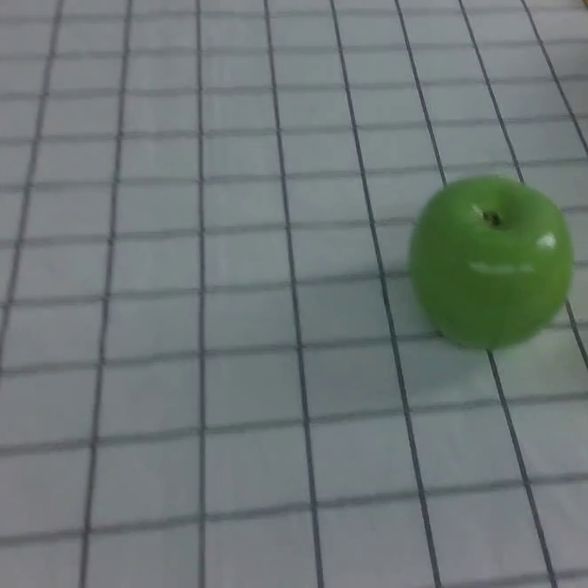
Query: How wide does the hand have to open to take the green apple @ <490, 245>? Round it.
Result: About 8 centimeters
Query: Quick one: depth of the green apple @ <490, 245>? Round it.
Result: About 36 centimeters
